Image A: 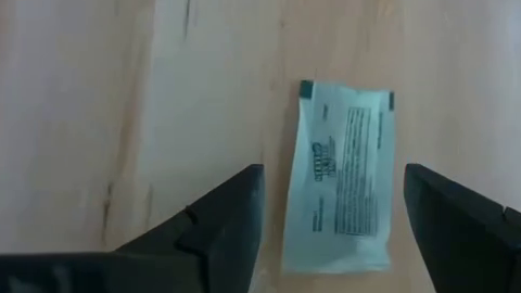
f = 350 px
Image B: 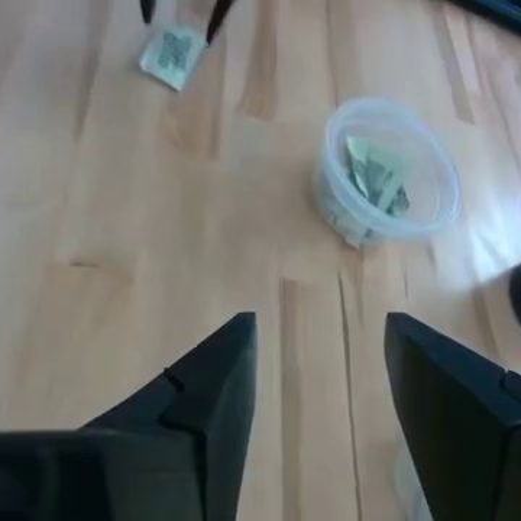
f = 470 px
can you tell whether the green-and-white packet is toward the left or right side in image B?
left
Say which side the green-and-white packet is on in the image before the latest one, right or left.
right
